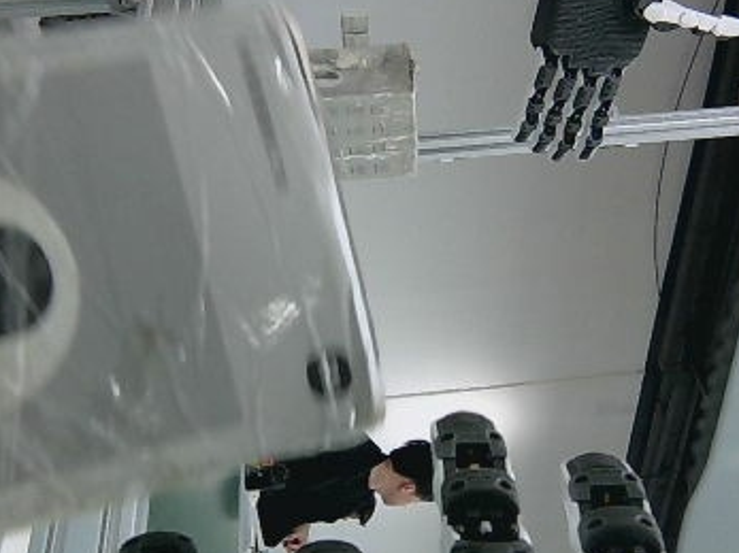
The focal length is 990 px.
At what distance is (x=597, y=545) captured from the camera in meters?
0.20

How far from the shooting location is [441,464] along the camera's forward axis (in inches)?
8.87

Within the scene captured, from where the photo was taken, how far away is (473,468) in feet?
0.74

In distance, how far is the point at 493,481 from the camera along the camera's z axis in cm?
22.1
